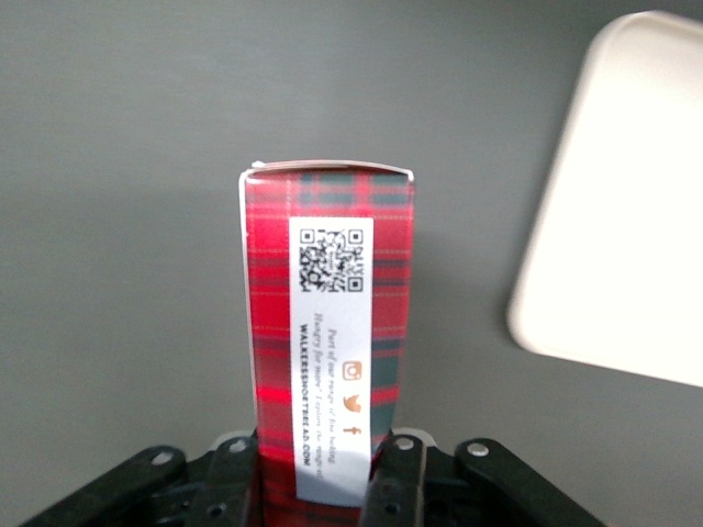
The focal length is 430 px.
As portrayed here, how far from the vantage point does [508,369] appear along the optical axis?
1.196 ft

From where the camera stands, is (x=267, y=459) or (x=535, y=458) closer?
(x=267, y=459)

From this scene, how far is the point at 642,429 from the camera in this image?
0.384 meters

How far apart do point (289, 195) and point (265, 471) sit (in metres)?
0.071

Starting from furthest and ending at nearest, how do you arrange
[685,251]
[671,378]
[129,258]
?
[671,378] → [685,251] → [129,258]

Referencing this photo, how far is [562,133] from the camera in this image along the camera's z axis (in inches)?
12.79

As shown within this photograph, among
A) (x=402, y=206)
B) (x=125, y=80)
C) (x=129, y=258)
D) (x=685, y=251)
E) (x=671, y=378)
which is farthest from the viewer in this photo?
(x=671, y=378)

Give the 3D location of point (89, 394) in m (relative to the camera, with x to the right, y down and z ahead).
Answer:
(-0.218, 0.103, 0.347)

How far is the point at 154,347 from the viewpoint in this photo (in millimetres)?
342

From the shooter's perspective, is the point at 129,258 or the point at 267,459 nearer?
the point at 267,459

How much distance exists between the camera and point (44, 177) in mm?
310

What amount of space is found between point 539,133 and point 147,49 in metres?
0.293

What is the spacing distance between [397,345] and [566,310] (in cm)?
30.2

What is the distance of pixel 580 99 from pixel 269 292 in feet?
1.054

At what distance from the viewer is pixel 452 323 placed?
0.353 metres

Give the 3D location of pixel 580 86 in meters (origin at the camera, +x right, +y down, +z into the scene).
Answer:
(0.170, -0.138, 0.319)

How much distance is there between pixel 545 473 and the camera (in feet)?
1.275

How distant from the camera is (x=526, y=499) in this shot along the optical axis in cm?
9.1

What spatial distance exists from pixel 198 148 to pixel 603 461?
44.1cm

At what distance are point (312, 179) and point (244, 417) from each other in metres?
0.316

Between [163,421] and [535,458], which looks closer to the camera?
[163,421]

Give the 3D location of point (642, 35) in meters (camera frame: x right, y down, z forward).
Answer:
(0.212, -0.173, 0.313)

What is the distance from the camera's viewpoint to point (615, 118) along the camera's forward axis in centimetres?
32.4
